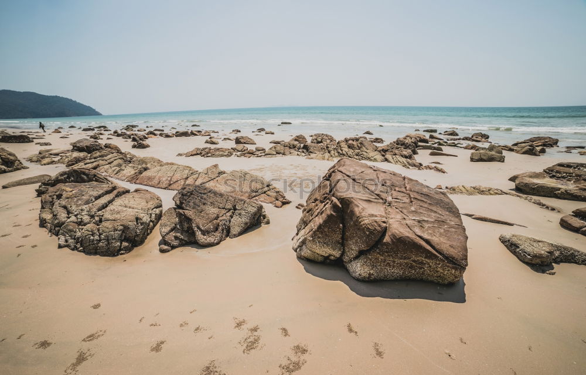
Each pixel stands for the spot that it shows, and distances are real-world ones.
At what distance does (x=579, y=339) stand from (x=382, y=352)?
2788 millimetres

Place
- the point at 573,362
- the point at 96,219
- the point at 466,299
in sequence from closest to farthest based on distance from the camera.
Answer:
the point at 573,362
the point at 466,299
the point at 96,219

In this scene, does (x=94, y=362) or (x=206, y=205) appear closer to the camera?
(x=94, y=362)

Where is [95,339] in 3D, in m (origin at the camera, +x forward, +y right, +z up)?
(3.14, -2.89, -2.23)

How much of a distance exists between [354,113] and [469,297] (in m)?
80.5

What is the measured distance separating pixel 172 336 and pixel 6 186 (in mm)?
11781

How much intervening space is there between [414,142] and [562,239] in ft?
50.7

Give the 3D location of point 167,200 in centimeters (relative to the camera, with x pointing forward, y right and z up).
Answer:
(787, -459, -47)

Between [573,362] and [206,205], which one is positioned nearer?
[573,362]

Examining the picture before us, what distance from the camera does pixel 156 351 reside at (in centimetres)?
299

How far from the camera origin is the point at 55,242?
17.5ft

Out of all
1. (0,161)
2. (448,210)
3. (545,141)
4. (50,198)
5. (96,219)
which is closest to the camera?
(448,210)

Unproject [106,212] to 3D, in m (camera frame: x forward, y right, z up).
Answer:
(5.46, -4.75, -0.64)

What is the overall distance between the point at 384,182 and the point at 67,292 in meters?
6.75

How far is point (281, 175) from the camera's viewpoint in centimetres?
1145

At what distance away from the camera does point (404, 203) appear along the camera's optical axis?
4.33 m

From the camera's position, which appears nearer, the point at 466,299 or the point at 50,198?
the point at 466,299

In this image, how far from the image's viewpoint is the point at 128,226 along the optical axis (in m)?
5.22

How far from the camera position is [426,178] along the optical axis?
37.2ft

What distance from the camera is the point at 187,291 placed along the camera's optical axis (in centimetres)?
400

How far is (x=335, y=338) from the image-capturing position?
307 cm

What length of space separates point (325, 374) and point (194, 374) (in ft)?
5.39

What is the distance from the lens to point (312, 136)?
2278 cm
